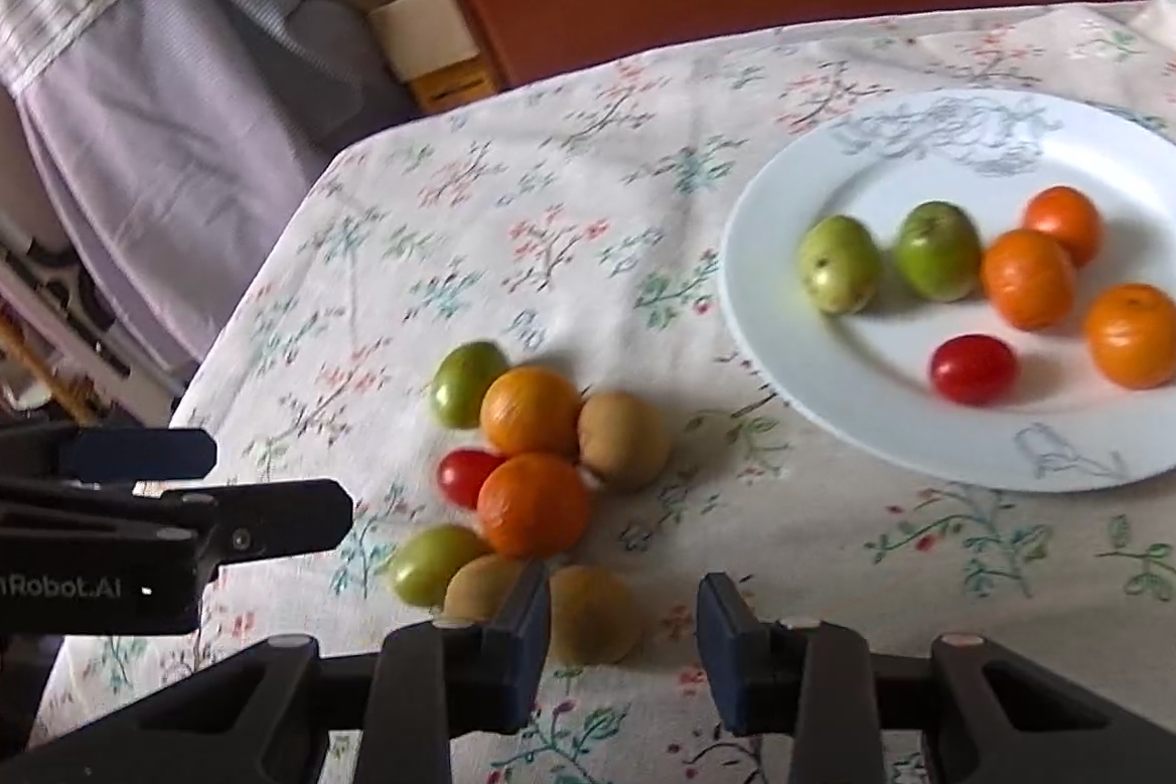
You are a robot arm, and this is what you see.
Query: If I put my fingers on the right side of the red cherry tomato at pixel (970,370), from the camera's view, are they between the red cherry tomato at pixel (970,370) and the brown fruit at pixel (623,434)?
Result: No
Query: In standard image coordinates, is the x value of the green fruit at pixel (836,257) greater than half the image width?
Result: Yes
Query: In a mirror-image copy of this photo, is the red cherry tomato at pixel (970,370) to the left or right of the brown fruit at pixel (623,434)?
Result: Left
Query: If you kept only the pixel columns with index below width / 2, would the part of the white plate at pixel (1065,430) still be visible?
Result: No
